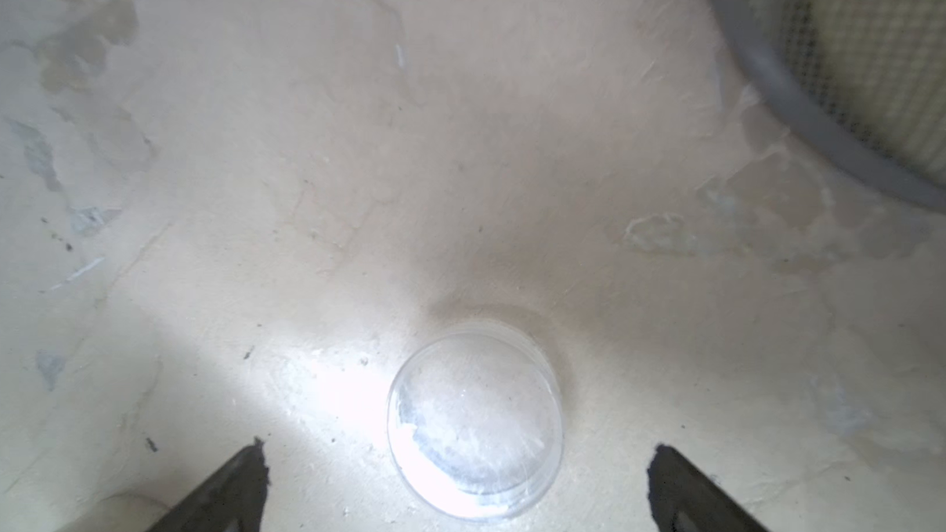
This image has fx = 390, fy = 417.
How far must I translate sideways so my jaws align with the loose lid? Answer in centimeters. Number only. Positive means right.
0.7

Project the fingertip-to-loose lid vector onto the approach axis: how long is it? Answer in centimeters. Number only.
4.7

